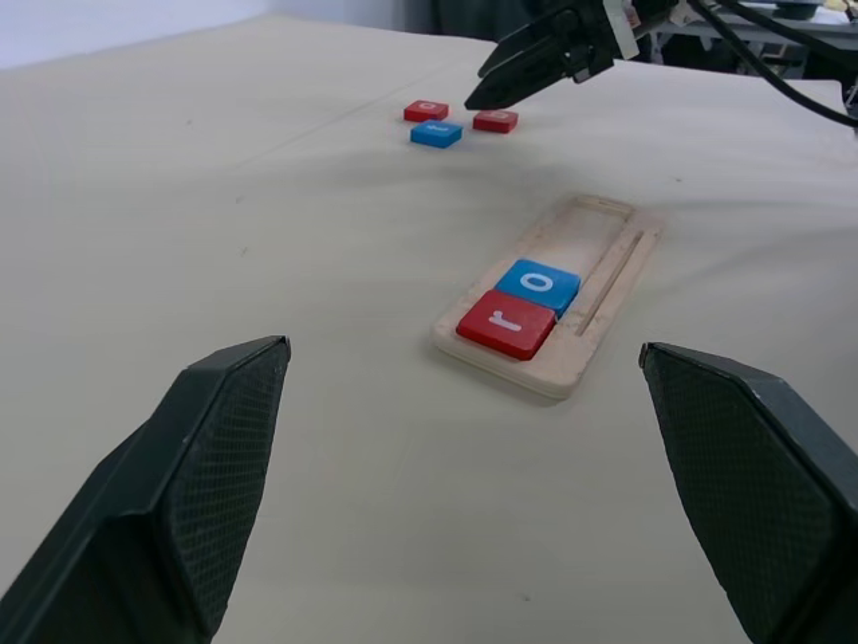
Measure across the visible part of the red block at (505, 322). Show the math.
Physical size ≈ 3.1 cm
Edges: (470, 308), (545, 339)
Apparent size = sqrt((545 - 470)^2 + (339 - 308)^2) = 81 px
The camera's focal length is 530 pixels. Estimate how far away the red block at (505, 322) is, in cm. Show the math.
Depth = focal length * physical size / apparent size = 530 * 3.1 / 81 = 20.3 cm
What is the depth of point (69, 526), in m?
0.055
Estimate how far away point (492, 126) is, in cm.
40.1
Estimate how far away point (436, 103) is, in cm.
41.8
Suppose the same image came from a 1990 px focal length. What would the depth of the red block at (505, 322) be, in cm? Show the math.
Depth = focal length * physical size / apparent size = 1990 * 3.1 / 81 = 76.2 cm
